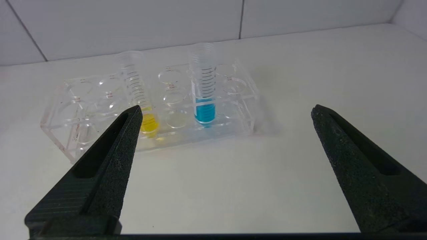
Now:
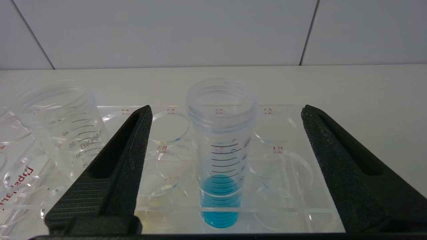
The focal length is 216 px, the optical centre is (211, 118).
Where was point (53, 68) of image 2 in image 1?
[46, 60]
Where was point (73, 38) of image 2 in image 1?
[65, 33]
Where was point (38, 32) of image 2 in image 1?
[33, 31]
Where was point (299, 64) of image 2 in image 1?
[239, 38]
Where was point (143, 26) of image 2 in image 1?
[123, 18]
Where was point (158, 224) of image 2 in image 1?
[172, 134]
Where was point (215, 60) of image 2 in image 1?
[179, 39]
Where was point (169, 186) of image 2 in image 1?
[171, 116]
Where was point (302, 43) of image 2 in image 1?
[238, 21]
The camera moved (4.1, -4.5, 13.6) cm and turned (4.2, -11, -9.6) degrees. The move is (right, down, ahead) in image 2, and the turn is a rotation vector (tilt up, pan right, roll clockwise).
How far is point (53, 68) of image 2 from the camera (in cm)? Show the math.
In image 1: (46, 60)
Lens distortion: small
Corrected for the turn = (46, 60) rotated by (-4.2, 11, 9.6) degrees = (115, 62)
Shift in x = 115 − 53 = 62 px
Pixels from centre = 115 − 211 = -96 px
Depth = (focal length × move right − pixels from centre × move ahead) ÷ shift = (216 × 4.1 − (-96) × 13.6) ÷ 62 = (885.6 − (-1305.6)) ÷ 62 = 2191.2 ÷ 62 = 35.3 cm
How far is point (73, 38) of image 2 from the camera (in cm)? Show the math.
In image 1: (65, 33)
Lens distortion: small
Corrected for the turn = (65, 33) rotated by (-4.2, 11, 9.6) degrees = (134, 41)
Shift in x = 134 − 73 = 61 px
Pixels from centre = 134 − 211 = -77 px
Depth = (focal length × move right − pixels from centre × move ahead) ÷ shift = (216 × 4.1 − (-77) × 13.6) ÷ 61 = (885.6 − (-1047.2)) ÷ 61 = 1932.8 ÷ 61 = 31.7 cm
